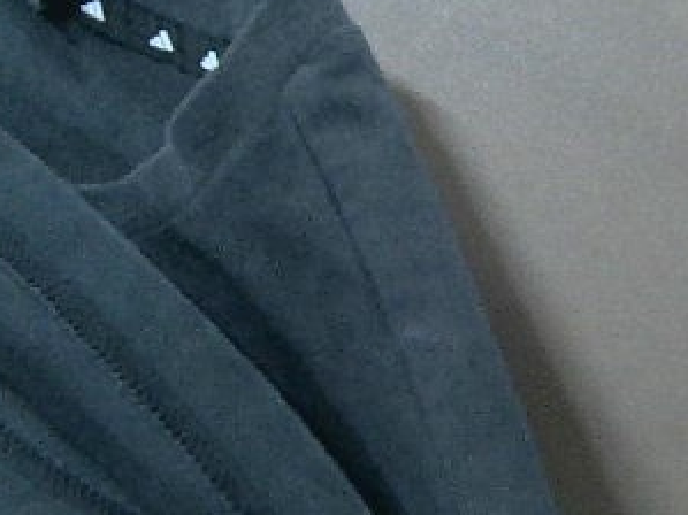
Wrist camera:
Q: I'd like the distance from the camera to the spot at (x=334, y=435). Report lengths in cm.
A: 22.1 cm
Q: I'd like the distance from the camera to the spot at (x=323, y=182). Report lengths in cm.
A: 22.4 cm
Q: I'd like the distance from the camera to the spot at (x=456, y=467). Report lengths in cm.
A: 19.8 cm
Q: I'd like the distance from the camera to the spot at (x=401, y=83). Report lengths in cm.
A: 23.4 cm
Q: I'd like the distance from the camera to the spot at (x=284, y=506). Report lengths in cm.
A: 21.8 cm
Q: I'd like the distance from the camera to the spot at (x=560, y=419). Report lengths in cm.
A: 21.6 cm
